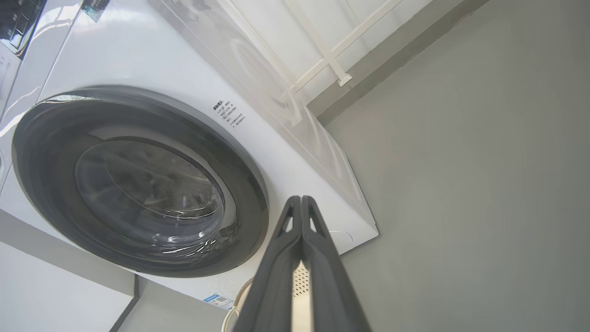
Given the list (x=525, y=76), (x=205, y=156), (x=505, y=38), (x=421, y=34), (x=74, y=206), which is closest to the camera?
(x=205, y=156)

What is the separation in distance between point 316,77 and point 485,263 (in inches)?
46.61

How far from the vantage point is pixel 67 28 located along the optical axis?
305mm

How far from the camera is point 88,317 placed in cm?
153.9

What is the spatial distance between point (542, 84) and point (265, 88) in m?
0.696

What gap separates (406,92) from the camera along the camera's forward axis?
3.023 ft

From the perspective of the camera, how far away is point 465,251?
443mm

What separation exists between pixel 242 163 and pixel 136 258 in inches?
16.33

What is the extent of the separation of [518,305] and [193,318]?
1095mm

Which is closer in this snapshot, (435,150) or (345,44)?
(435,150)

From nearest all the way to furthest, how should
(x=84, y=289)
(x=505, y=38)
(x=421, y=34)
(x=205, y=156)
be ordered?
1. (x=205, y=156)
2. (x=505, y=38)
3. (x=421, y=34)
4. (x=84, y=289)

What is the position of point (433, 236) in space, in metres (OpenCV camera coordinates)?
(0.315, 0.116, 0.506)

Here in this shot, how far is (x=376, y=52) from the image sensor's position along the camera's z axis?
3.898ft

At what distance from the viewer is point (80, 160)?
1.372 feet

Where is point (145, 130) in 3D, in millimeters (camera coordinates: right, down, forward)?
(-239, -90, 360)

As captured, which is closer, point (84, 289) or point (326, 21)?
point (326, 21)

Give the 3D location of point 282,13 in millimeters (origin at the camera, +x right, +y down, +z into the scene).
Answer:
(-58, -857, 1101)

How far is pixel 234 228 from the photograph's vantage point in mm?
508

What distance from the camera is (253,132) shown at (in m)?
0.394

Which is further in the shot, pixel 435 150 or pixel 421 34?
pixel 421 34

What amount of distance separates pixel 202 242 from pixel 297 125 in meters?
0.371

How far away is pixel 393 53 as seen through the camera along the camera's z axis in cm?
104.3

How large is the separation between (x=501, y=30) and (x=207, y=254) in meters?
1.215
